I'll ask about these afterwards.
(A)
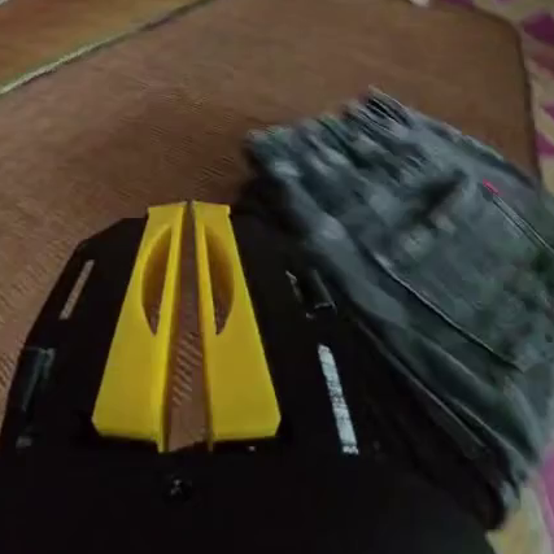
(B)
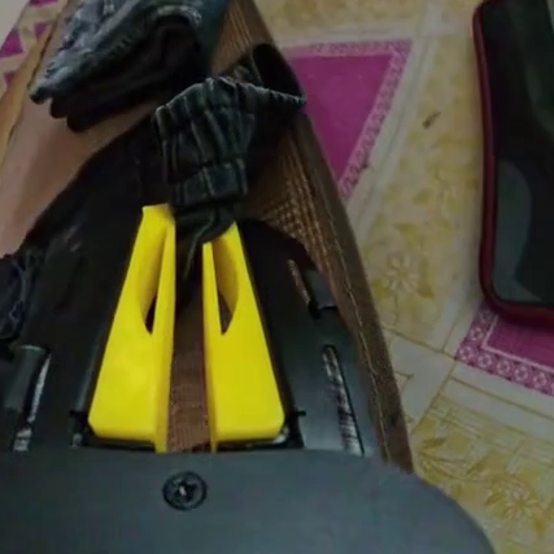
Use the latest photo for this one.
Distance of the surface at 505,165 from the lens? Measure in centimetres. It's 19.4 cm away.
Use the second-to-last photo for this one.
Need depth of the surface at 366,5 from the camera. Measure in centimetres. The camera is 113.3 cm from the surface at 366,5.
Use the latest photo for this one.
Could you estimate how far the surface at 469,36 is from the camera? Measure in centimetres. It's roughly 22.7 cm from the lens.
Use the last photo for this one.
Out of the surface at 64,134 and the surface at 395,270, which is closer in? The surface at 395,270 is in front.
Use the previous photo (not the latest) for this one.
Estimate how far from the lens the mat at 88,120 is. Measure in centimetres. Around 63.5 cm.
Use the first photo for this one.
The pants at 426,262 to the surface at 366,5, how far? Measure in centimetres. About 123.6 cm apart.
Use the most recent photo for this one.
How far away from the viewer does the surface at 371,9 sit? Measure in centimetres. 28.7 cm from the camera.
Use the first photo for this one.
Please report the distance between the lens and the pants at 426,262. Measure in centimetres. I'd say 38.4 cm.
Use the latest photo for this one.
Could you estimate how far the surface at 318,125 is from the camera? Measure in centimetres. Close to 29.3 cm.
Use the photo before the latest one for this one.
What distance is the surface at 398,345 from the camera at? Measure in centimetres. The depth is 32.7 cm.
